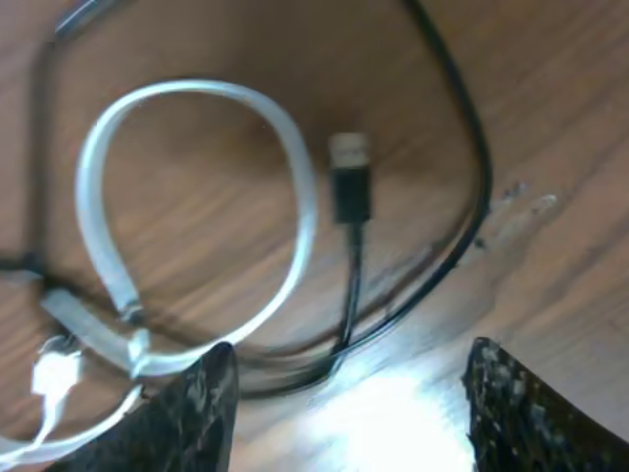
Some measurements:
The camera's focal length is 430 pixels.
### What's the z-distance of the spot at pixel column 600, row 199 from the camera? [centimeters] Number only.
15.2

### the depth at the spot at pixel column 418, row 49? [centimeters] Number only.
15.4

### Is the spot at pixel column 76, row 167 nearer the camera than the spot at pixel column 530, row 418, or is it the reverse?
spot at pixel column 530, row 418

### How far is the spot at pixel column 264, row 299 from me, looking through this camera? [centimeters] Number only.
17.4

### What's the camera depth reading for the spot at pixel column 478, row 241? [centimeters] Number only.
16.0

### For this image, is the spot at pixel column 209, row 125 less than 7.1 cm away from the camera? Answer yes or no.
No.

